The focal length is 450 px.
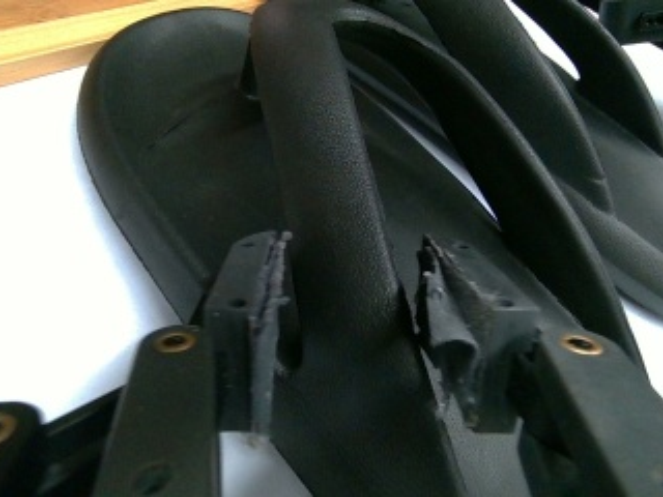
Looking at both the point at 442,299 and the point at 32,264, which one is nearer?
the point at 442,299

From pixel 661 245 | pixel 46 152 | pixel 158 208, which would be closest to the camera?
pixel 158 208

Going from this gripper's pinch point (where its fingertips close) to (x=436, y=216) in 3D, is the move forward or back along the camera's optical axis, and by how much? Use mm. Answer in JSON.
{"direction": "forward", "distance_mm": 78}

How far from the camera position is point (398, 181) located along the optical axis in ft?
0.652

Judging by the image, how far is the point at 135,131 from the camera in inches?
6.32

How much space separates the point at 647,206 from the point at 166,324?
239mm

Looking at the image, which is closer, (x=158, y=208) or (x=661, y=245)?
(x=158, y=208)

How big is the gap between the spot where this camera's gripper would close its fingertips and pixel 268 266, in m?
0.032

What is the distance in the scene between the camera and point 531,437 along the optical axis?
0.071 metres

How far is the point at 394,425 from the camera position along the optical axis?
0.274ft

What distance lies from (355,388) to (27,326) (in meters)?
0.093

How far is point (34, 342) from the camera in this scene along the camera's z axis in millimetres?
117

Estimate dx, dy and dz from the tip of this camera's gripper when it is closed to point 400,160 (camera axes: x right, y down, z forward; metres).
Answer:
(0.027, -0.048, 0.094)

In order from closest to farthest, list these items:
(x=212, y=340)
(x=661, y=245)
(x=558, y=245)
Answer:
(x=212, y=340) → (x=558, y=245) → (x=661, y=245)

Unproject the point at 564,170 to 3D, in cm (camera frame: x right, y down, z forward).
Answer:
(10.4, -3.5, 20.4)

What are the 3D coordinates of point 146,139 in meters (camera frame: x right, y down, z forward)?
(-0.069, -0.040, 0.163)

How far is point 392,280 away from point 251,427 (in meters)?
0.039

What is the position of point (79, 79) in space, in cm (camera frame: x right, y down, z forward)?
(-10.3, -6.9, 17.9)

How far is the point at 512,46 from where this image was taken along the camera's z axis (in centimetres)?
18.9

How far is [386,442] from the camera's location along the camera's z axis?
8.3 centimetres

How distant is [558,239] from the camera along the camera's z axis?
179 millimetres

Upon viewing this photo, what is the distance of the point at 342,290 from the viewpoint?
0.296 ft

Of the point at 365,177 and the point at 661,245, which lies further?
the point at 661,245

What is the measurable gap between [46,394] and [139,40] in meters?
0.138

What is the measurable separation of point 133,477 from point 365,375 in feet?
0.159

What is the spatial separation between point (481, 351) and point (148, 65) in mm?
167

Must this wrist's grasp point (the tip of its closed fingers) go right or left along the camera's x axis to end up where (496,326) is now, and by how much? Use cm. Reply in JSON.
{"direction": "right", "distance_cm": 2.2}
